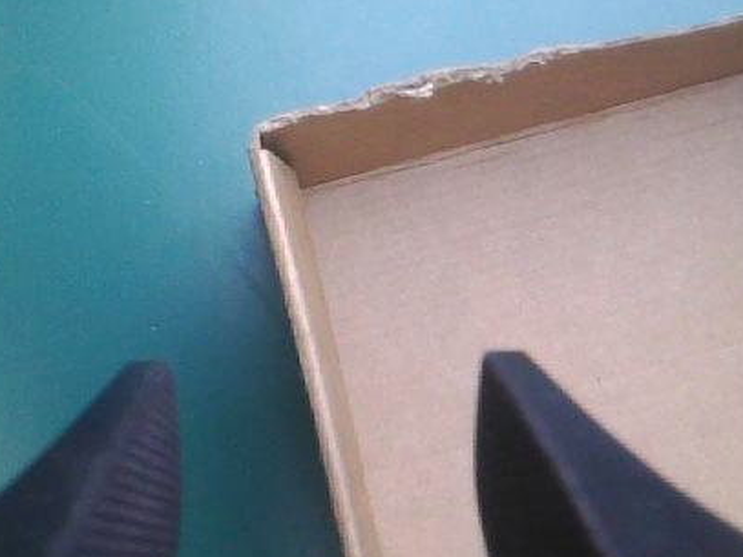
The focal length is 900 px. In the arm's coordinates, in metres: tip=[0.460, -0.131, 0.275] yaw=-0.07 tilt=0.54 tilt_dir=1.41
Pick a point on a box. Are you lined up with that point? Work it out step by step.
Box: at (617, 265)
Where the gripper would land: (296, 370)
Error right in the picture ≈ 0.113 m
Error up in the picture ≈ 0.033 m
Picture right, in the arm's axes = (cos(yaw), sin(yaw)) = (cos(-0.07), sin(-0.07)) = (0.998, -0.070)
Picture up, in the arm's axes = (-sin(yaw), cos(yaw)) = (0.070, 0.998)
Move = error right × picture right + error up × picture up = 0.113 × (0.998, -0.070) + 0.033 × (0.070, 0.998) = (0.115, 0.025) m
New position = tip + move = (0.460, -0.131) + (0.115, 0.025) = (0.575, -0.106) m
Length of the move = √(0.115² + 0.025²) = 0.118 m
Lined up (within 0.02 m)? 0.118 ≥ 0.02, so no
